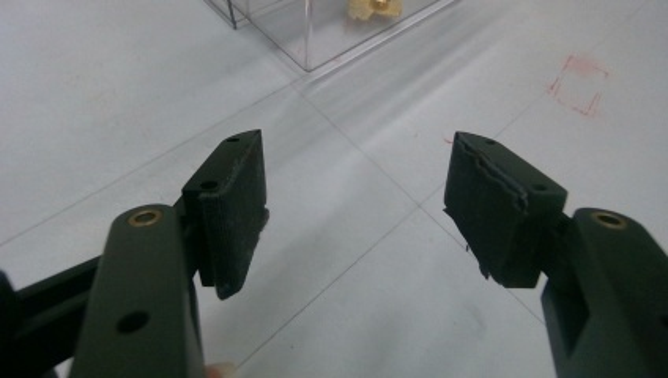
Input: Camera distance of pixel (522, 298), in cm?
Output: 13.7 cm or so.
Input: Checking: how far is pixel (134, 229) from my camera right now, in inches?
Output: That's 2.8 in.
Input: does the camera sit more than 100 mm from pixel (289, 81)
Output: yes
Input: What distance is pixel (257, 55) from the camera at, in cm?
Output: That's 19.1 cm.
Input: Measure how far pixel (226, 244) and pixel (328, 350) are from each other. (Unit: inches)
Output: I'd say 2.6 in.
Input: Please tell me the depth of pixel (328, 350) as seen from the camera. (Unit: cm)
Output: Somewhere near 12.2 cm.
